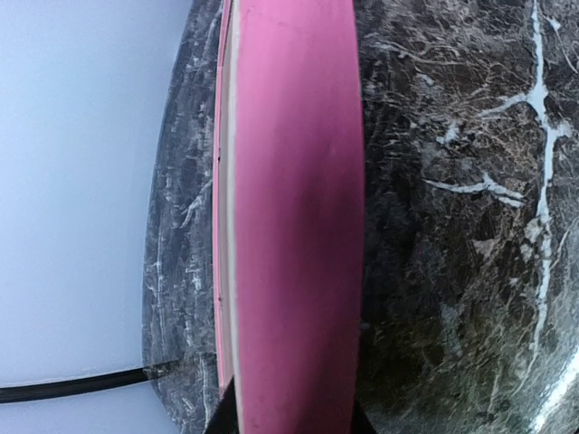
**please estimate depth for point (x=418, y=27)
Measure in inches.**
7.7 in

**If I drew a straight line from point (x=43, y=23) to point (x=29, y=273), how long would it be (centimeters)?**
49.0 cm

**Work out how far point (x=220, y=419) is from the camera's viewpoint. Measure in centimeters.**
7.6 cm

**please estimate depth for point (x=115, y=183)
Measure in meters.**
0.569 m

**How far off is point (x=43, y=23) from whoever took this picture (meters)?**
0.369 m

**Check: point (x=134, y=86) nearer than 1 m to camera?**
yes

